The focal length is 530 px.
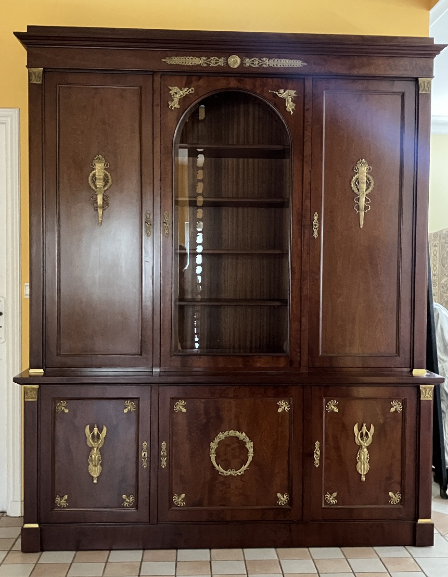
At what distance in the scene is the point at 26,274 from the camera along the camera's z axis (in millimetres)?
3076

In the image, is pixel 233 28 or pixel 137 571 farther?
pixel 233 28

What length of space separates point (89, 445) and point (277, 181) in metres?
1.63

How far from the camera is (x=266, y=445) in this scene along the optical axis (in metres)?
2.68

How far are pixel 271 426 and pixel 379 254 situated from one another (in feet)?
3.37

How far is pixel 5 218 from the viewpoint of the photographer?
304 centimetres

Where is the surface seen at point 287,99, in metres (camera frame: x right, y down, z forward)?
(0.31, -0.94, 2.64)

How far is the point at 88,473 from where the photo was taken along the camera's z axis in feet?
8.65

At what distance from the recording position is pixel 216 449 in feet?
8.74

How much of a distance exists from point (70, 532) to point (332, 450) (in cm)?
136

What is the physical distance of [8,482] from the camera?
3080 millimetres

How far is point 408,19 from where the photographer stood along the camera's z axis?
123 inches

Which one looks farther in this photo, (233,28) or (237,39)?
(233,28)

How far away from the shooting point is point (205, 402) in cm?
266

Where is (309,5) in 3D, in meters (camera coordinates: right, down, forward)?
(0.49, -1.64, 3.09)

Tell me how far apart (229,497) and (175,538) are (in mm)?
335

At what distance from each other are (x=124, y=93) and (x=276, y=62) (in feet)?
2.48

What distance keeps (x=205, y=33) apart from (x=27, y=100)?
45.2 inches

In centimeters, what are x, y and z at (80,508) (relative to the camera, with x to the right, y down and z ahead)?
(-71, 108, 264)

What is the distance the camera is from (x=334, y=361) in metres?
2.70
